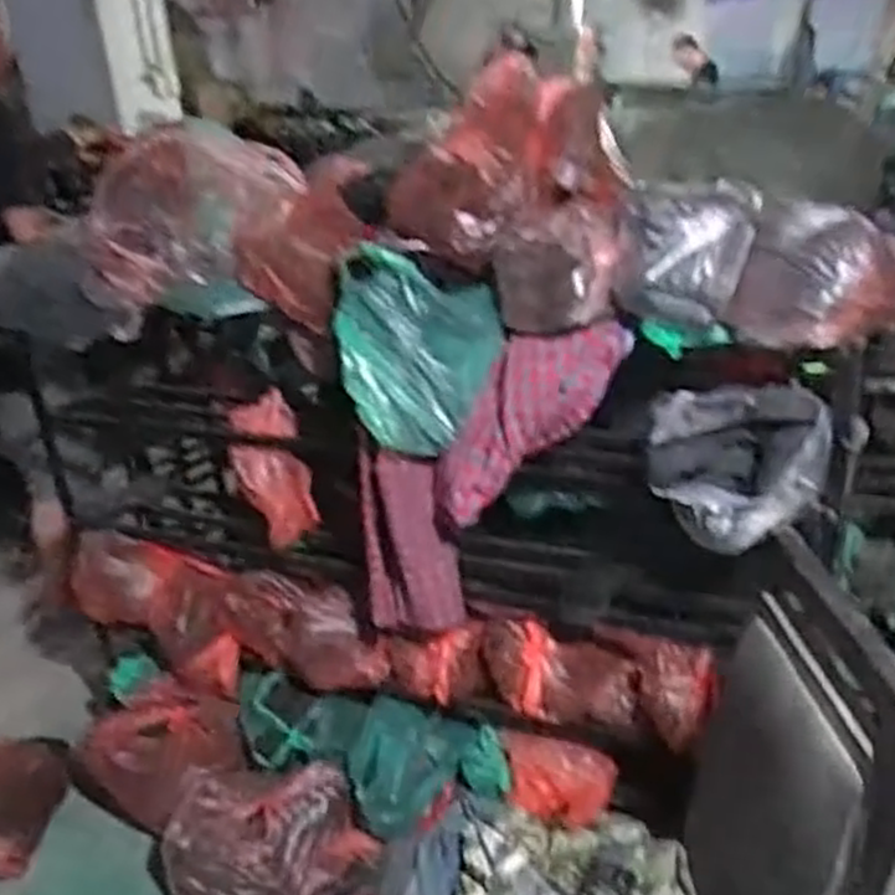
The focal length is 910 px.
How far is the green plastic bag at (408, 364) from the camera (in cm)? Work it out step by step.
Edges: (409, 253), (409, 456)
Actual size ≈ 29.4 cm
Apparent size = 456 - 253 = 203 px
Distance from the camera = focal length * actual size / apparent size = 910 * 29.4 / 203 = 131.8 cm
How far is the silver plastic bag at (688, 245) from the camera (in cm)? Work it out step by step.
Edges: (623, 235), (755, 235)
Actual size ≈ 16.9 cm
Apparent size = 755 - 623 = 132 px
Distance from the camera = focal length * actual size / apparent size = 910 * 16.9 / 132 = 116.5 cm
